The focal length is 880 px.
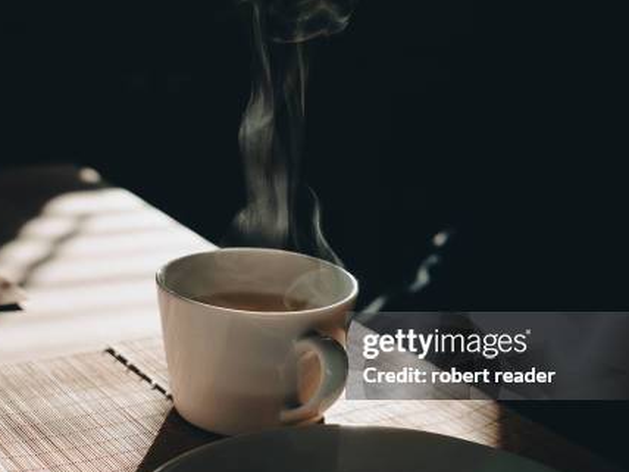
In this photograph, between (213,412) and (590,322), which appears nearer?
(213,412)

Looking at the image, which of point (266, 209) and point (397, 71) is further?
point (397, 71)

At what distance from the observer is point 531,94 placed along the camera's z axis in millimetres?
2486

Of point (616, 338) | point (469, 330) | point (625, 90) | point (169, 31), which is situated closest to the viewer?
point (469, 330)

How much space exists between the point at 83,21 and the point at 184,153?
0.52 meters

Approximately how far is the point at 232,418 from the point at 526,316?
54 centimetres

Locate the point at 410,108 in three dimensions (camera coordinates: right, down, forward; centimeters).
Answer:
(31, -41, 283)

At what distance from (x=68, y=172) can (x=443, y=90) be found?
1967 mm

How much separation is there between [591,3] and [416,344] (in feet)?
5.75

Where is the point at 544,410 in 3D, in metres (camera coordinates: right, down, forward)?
(0.28, 0.22, 1.09)

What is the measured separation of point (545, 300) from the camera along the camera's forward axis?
4.12ft

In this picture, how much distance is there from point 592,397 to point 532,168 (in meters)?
1.20

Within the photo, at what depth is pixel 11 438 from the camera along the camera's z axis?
0.44 metres

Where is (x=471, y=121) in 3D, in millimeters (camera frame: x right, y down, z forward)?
(487, -358, 2785)

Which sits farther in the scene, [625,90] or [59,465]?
[625,90]

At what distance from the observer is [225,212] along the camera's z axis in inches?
101

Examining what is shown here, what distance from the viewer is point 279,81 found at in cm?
57

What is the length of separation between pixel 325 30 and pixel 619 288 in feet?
2.70

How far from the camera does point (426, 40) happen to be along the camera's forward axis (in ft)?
9.37

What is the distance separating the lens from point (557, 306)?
4.35ft

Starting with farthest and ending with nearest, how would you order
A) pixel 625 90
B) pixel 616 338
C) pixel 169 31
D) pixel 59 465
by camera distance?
pixel 169 31 > pixel 625 90 > pixel 616 338 > pixel 59 465

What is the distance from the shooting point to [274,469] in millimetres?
387

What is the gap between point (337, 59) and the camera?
9.11ft
